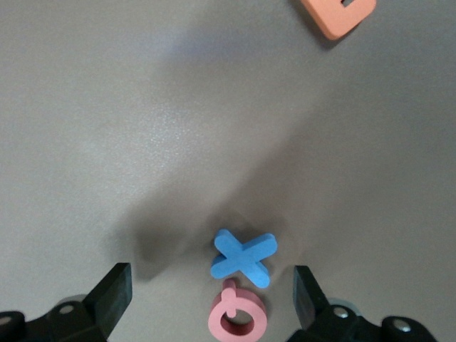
Input: Is the blue cross-shaped letter less than 0.5 inches from the gripper's fingertips? (yes/no)
Output: No.
